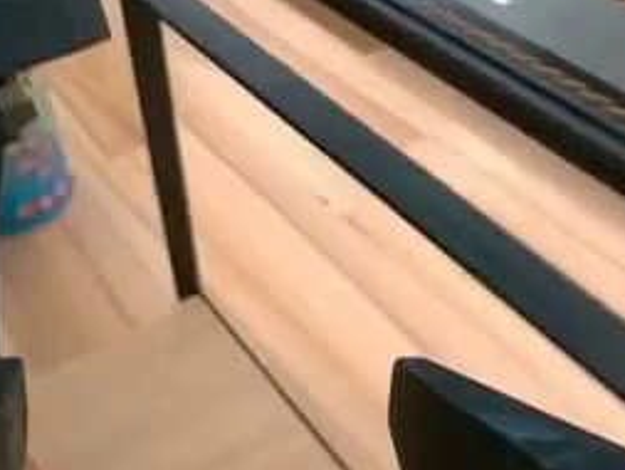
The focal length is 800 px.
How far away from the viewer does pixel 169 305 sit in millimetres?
363

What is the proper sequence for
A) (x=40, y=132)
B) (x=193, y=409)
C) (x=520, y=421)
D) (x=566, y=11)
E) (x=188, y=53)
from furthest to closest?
(x=566, y=11) → (x=188, y=53) → (x=40, y=132) → (x=193, y=409) → (x=520, y=421)

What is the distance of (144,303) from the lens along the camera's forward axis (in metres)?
0.36

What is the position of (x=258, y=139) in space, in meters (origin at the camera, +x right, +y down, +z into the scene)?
(-0.032, -0.052, 0.445)

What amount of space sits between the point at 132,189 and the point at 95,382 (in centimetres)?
16.0

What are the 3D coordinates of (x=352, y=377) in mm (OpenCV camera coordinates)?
(14, 58, 338)

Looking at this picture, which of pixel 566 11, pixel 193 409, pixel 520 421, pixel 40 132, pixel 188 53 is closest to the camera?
pixel 520 421

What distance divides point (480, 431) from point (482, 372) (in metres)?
0.26

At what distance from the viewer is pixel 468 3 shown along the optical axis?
2.10 meters

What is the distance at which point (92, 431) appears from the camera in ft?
0.87

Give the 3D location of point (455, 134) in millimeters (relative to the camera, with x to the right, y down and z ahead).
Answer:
(72, -52, 444)

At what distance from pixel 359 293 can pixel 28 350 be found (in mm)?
151

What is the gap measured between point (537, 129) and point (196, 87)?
18.8cm

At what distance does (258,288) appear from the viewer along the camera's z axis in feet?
1.22

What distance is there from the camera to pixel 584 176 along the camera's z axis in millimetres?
420

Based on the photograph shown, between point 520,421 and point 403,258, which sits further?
point 403,258

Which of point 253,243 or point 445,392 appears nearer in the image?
point 445,392

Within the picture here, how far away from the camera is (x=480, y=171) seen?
0.42m

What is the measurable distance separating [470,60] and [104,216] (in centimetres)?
21.6

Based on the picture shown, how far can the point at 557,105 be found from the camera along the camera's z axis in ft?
1.43

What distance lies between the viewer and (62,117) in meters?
0.46

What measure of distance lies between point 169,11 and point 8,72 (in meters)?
0.06

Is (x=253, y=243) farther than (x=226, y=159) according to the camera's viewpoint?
No
